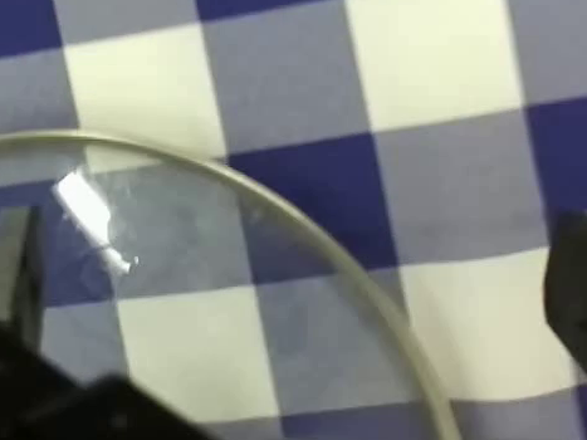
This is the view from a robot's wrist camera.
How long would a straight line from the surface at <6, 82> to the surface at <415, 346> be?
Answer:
14.8 centimetres.
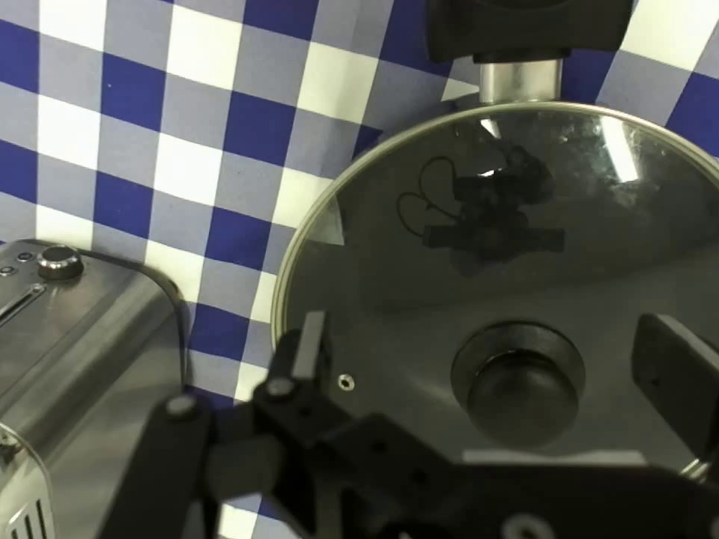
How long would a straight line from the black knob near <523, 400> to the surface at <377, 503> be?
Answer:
15.6 centimetres.
